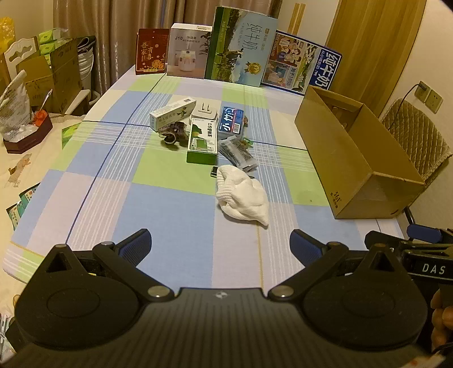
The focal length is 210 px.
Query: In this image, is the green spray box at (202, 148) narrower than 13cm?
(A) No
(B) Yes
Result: (B) Yes
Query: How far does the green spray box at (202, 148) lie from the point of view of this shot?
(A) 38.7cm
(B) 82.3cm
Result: (A) 38.7cm
